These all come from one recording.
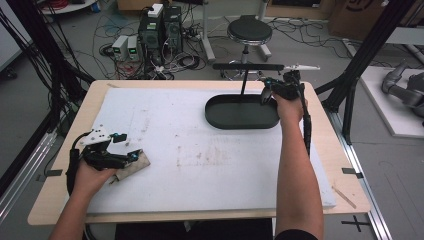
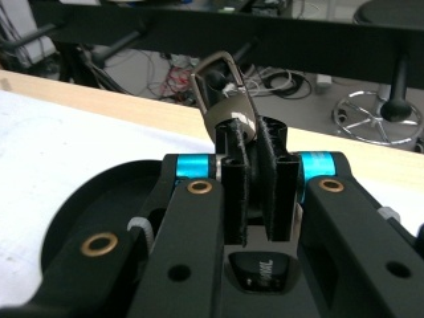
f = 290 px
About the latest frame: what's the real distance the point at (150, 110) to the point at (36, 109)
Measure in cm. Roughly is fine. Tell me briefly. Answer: Roughly 19 cm.
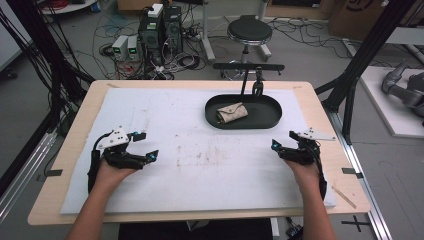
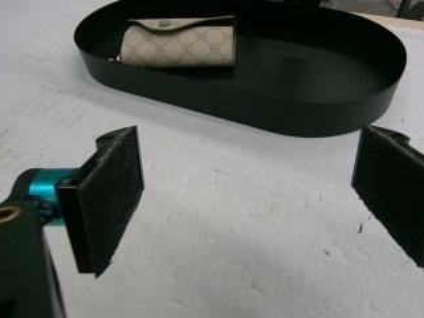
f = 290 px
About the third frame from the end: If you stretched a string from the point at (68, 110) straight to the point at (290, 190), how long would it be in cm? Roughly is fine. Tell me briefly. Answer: It comes to 45 cm.
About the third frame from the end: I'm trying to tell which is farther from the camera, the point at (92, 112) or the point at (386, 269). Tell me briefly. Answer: The point at (92, 112), by depth.
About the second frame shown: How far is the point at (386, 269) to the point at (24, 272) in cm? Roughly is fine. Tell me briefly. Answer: About 32 cm, straight-line.
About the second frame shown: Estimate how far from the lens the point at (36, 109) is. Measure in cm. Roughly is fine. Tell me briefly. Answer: About 47 cm from the camera.
